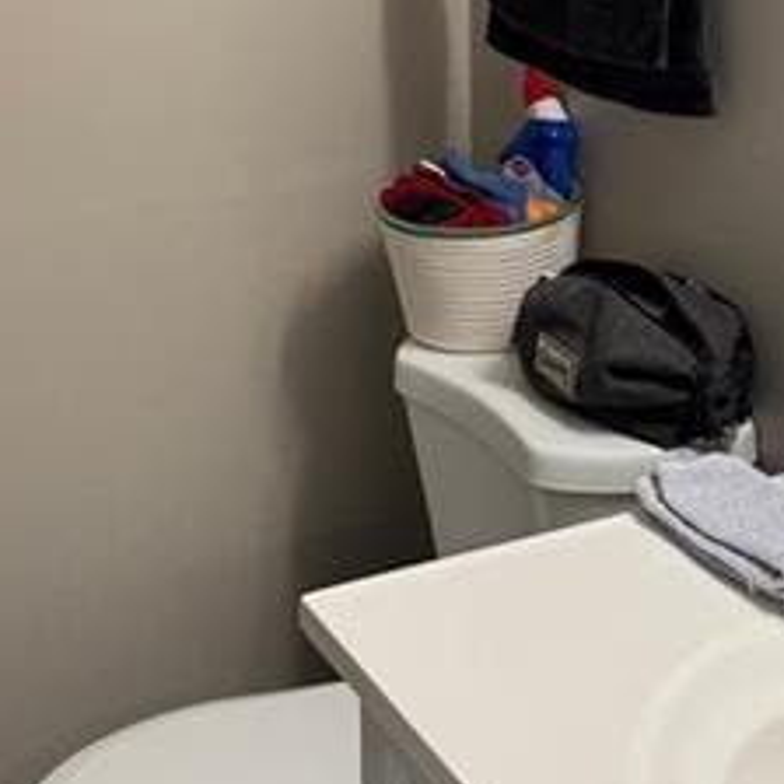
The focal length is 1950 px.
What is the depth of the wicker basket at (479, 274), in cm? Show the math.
Endpoints: (382, 243), (578, 243)
Real span ≈ 19.2 cm
Span in the image = 578 − 382 = 196 px
Depth = focal length × real span / span in the image = 1950 × 19.2 / 196 = 191.0 cm
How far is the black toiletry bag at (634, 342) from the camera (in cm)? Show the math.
Endpoints: (512, 353), (755, 353)
Real span ≈ 21.4 cm
Span in the image = 755 − 512 = 243 px
Depth = focal length × real span / span in the image = 1950 × 21.4 / 243 = 171.7 cm
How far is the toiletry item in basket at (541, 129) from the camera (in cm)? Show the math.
Endpoints: (543, 75), (543, 194)
Real span ≈ 11.9 cm
Span in the image = 194 − 75 = 119 px
Depth = focal length × real span / span in the image = 1950 × 11.9 / 119 = 195.0 cm
